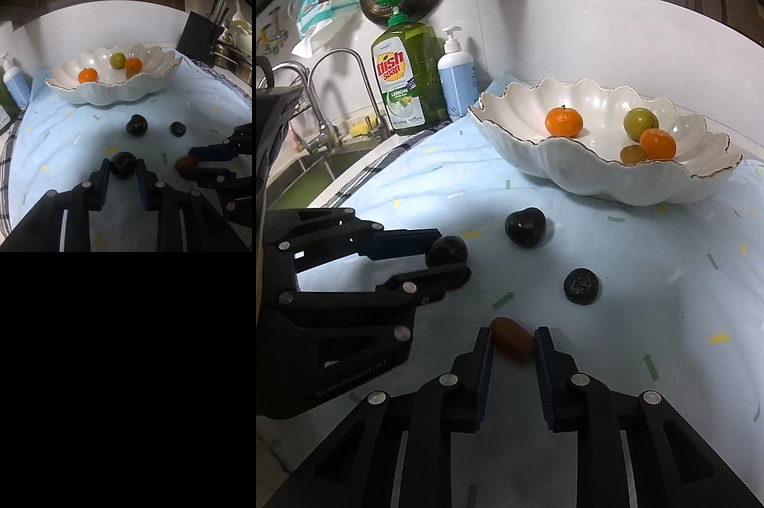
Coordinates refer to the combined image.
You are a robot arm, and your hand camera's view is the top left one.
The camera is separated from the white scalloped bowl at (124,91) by 151 mm.
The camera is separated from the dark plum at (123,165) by 110 mm.
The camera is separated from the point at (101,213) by 94 mm.
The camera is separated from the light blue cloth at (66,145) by 153 mm.
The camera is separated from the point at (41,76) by 265 mm.
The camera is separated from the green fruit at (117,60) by 288 mm.
